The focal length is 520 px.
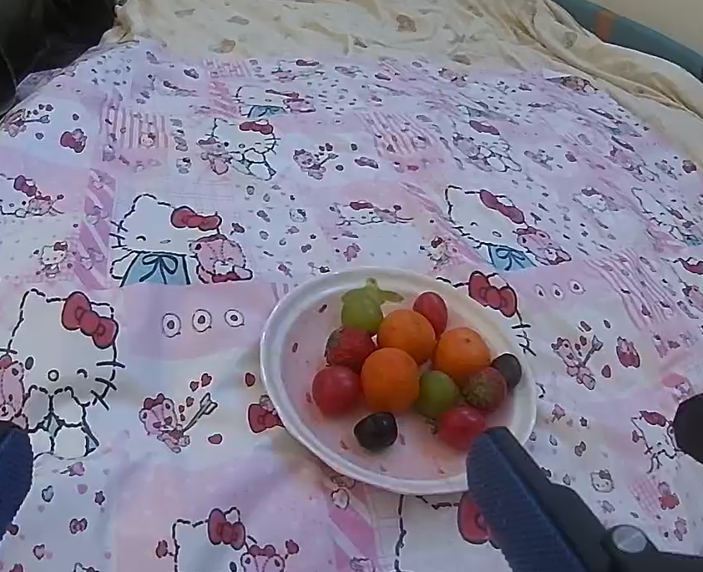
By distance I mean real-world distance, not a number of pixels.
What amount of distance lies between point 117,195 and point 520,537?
0.438 metres

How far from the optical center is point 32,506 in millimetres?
202

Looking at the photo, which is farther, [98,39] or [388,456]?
[98,39]

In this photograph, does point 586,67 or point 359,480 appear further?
point 586,67

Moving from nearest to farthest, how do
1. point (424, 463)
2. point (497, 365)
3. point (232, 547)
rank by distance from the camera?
point (232, 547), point (424, 463), point (497, 365)

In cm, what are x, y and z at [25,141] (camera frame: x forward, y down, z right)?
(40.0, -13.9, -30.1)

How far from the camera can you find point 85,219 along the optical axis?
0.377m

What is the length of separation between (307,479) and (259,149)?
39.2 cm

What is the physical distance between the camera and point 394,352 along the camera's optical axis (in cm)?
33.7

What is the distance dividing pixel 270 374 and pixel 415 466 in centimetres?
11.0

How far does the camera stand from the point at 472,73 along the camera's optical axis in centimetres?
97.7

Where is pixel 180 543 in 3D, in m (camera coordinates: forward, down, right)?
(0.224, 0.130, -0.080)

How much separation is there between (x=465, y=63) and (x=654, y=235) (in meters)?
0.629

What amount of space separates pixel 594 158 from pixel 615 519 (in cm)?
58.5

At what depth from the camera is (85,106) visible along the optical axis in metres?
0.475

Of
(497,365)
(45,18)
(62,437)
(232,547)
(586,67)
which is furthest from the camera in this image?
(586,67)

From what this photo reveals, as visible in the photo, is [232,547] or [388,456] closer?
[232,547]

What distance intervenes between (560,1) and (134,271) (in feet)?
4.795

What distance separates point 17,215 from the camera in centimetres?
35.4

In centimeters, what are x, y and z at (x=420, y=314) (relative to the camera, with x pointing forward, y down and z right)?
(37.7, 2.1, 5.1)

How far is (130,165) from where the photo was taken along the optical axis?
1.549 ft

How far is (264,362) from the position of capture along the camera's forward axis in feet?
1.056

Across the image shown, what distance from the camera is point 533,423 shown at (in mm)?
348
